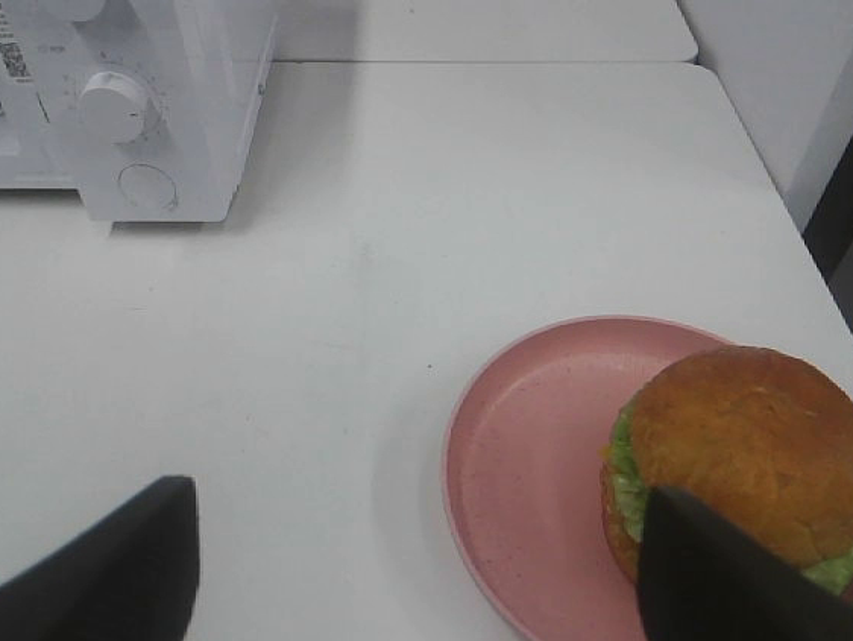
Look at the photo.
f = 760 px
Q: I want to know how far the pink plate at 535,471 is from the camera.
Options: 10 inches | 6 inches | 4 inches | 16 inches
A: 16 inches
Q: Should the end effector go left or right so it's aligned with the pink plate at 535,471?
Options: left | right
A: right
